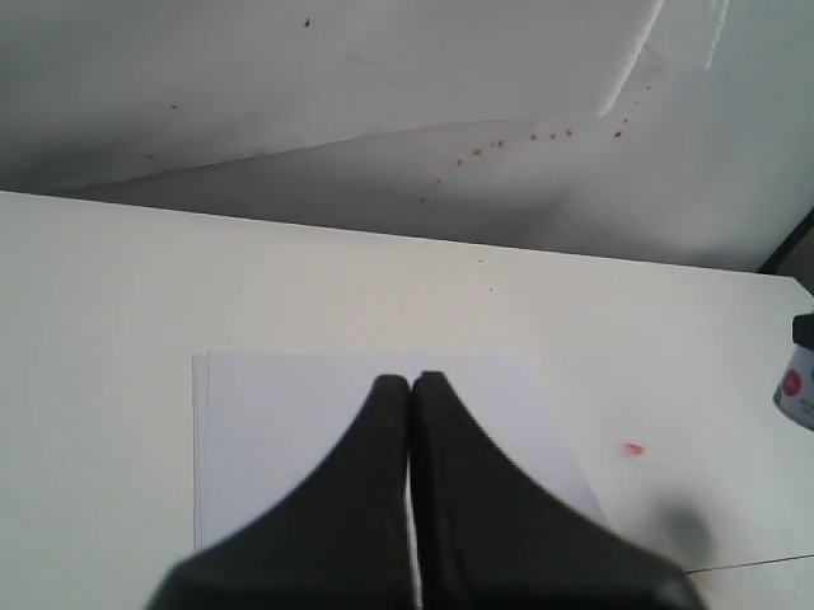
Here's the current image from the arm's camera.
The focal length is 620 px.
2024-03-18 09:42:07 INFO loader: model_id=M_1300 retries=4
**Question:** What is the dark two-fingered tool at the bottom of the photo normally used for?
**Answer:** Gripping and picking up objects

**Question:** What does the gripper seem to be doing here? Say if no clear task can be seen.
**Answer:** No clear task; hovering over a surface

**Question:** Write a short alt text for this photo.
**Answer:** A dark gripper points over a white surface with a pale sheet-like rectangle on it and a grey backdrop behind.

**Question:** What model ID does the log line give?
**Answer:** The log line gives the model ID as M_1300.

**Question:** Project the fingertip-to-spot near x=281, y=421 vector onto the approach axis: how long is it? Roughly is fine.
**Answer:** 300mm

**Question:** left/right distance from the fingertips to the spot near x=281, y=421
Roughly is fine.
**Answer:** Left: 94mm

